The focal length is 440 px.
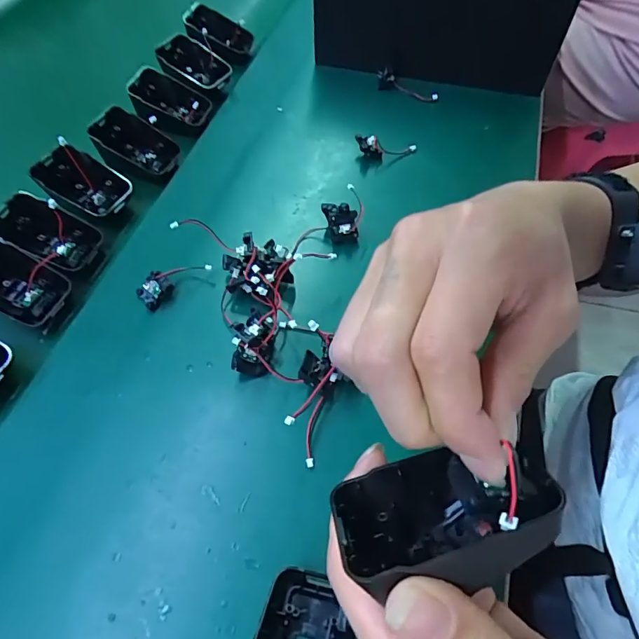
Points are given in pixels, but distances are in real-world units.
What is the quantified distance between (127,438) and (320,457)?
11.5 centimetres

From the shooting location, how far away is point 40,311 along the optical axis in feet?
1.041

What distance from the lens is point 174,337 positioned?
299 mm

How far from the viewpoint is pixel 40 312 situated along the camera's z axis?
0.317m

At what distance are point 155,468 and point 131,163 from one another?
10.28 inches

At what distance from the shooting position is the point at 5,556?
0.762 ft

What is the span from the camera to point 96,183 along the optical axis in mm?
367

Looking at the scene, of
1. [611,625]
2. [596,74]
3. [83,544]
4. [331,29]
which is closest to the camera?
[83,544]

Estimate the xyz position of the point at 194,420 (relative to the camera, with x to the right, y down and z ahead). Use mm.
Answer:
(-76, 61, 270)

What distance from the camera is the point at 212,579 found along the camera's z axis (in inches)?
8.90

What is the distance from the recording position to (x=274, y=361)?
0.290 m

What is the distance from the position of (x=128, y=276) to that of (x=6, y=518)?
177 mm

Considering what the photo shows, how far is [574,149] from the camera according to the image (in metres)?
0.872

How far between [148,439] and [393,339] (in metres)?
0.191

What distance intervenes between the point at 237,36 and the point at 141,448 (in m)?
0.462

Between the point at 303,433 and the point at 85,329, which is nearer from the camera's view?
the point at 303,433

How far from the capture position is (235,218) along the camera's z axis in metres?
0.366

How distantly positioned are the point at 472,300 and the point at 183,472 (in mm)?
197

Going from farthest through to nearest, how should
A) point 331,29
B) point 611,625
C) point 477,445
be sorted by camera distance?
point 331,29, point 611,625, point 477,445

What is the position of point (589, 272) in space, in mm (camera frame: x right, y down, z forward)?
(161, -28, 264)

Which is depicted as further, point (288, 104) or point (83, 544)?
point (288, 104)

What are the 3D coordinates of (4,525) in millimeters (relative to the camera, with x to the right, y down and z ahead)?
(-171, 112, 241)

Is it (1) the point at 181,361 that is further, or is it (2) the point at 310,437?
(1) the point at 181,361
